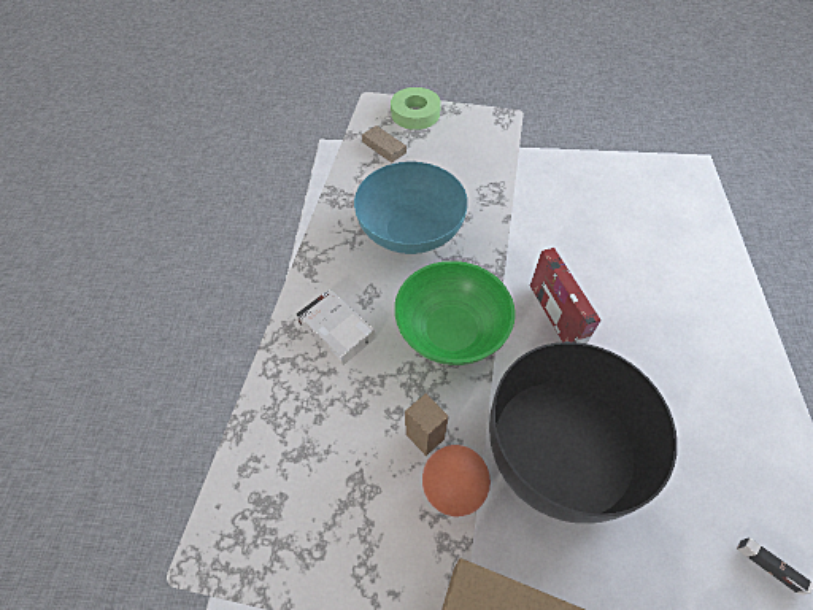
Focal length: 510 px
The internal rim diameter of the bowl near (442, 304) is 0.112 metres.
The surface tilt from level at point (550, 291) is 90°.
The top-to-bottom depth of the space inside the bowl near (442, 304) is 0.038 metres.
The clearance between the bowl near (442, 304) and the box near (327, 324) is 0.026 metres.
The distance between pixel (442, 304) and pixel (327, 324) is 0.125 metres.
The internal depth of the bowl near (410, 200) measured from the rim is 0.047 metres.
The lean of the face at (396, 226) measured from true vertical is 88°.
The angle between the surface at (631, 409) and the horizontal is 78°.
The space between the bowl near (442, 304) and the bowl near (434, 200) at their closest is 0.022 metres.
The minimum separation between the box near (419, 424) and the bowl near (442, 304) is 0.043 metres.
